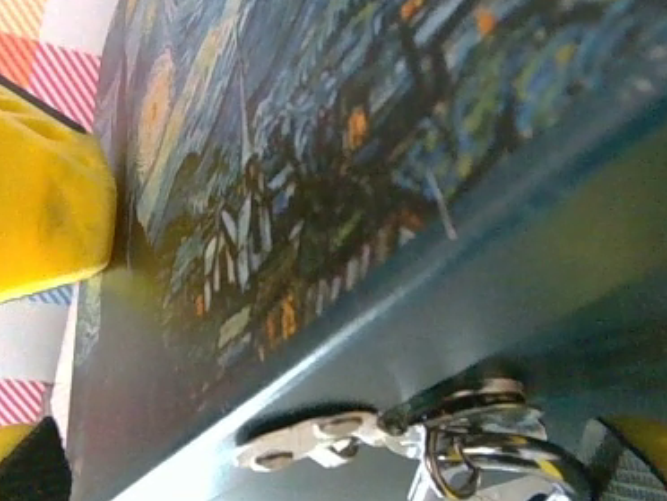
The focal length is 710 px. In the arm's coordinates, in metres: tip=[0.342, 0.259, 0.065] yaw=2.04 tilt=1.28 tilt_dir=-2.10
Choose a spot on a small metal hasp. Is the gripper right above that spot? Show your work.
Small metal hasp: pixel (316, 437)
Spot straight below the gripper: (318, 457)
Error right in the picture ≈ 0.014 m
Error up in the picture ≈ -0.001 m
Picture right, in the arm's axes = (cos(yaw), sin(yaw)) = (cos(2.04), sin(2.04)) = (-0.452, 0.892)
Picture up, in the arm's axes = (-sin(yaw), cos(yaw)) = (-0.892, -0.452)
Move = error right · picture right + error up · picture up = 0.014 · (-0.452, 0.892) + (-0.001) · (-0.892, -0.452) = (-0.005, 0.013) m
Goal = tip + move = (0.342, 0.259) + (-0.005, 0.013) = (0.337, 0.272) m
Distance to move = √((-0.005)² + 0.013²) = 0.014 m
Lined up (within 0.02 m)? 0.014 < 0.02, so yes
